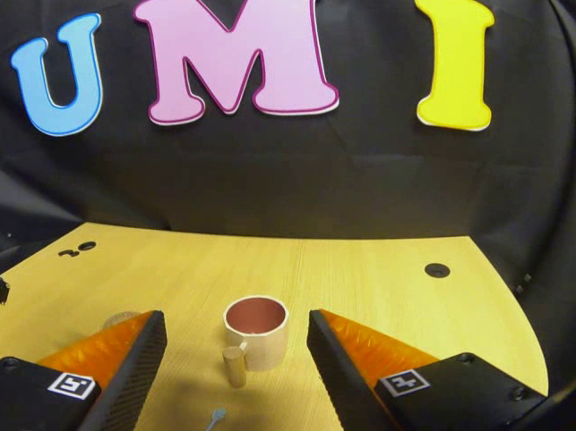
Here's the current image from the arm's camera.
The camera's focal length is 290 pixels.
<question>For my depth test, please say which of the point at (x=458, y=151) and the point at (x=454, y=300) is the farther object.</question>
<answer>the point at (x=458, y=151)</answer>
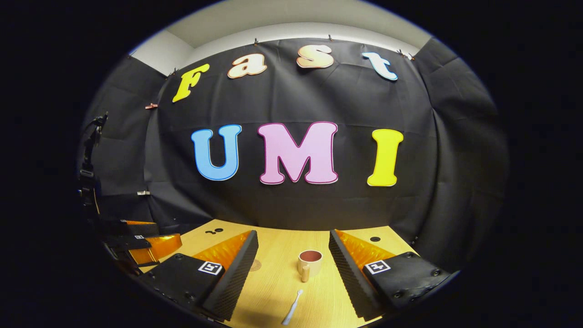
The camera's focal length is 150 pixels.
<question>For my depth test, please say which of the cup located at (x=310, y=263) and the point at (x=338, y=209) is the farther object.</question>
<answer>the point at (x=338, y=209)</answer>
